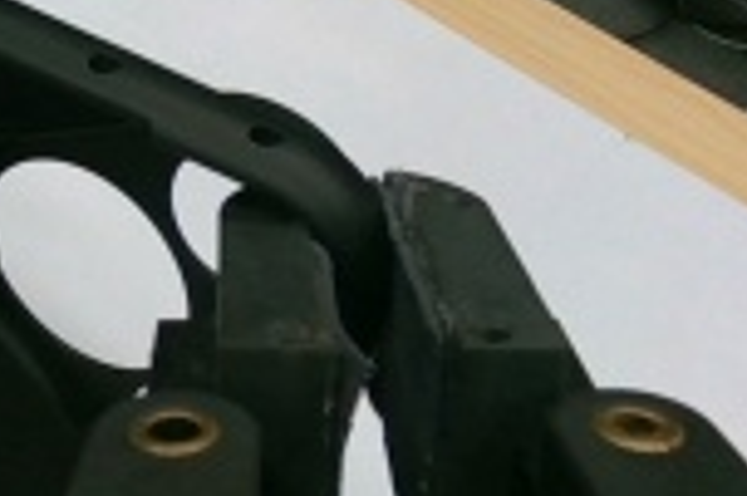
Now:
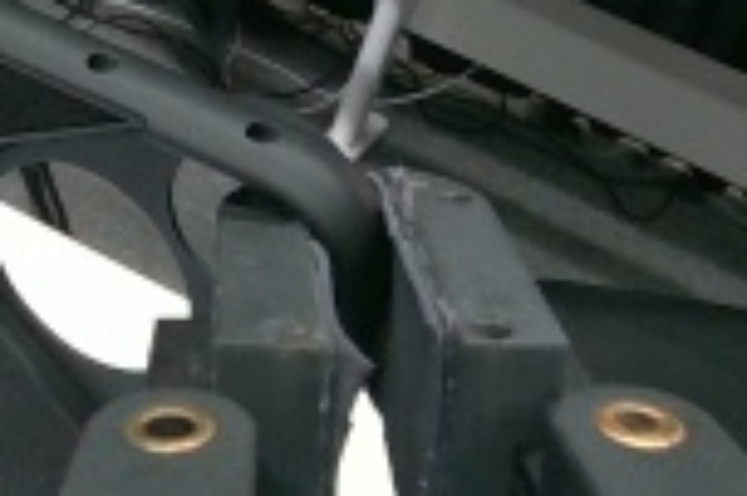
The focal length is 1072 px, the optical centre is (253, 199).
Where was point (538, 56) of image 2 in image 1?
out of view
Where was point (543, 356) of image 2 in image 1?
on the gripper
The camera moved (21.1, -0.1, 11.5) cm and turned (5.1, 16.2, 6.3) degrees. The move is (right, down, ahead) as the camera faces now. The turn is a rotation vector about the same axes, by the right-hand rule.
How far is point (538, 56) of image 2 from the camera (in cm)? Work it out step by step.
In image 1: out of view, so can't triangulate
Estimated depth ≈ 158.8 cm
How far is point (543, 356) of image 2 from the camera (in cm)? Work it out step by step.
In image 1: it moves with the camera, so can't triangulate
Estimated depth ≈ 7.6 cm
